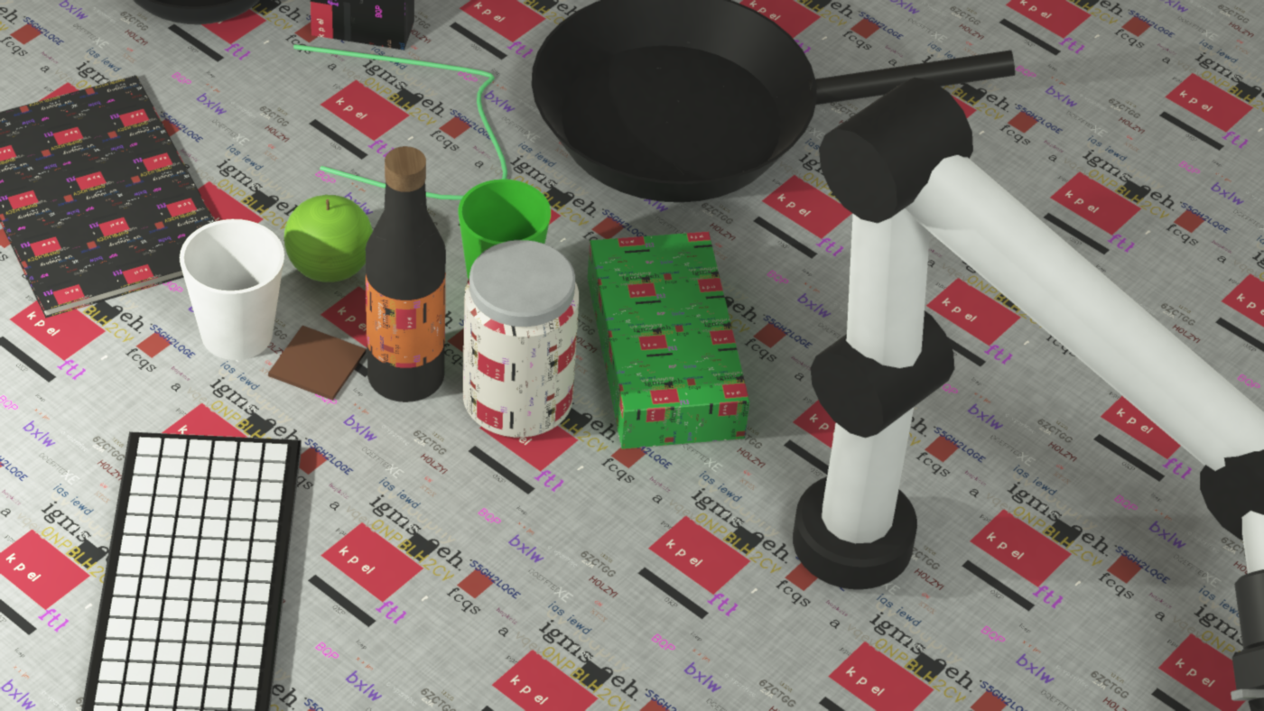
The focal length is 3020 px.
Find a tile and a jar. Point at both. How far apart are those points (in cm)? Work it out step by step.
Tile: pixel (317, 363), depth ≈ 235.0 cm
Jar: pixel (520, 338), depth ≈ 222.6 cm
Gap in the image plane ≈ 16.4 cm
Depth gap = 235.0 − 222.6 = 12.4 cm
Total distance = √(gap in the image plane² + depth gap²) = √(16.4² + 12.4²) = 20.6 cm
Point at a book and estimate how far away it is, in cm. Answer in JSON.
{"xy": [95, 196], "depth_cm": 245.2}
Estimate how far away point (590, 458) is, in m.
2.305
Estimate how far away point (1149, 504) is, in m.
2.304
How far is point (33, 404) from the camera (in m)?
2.312
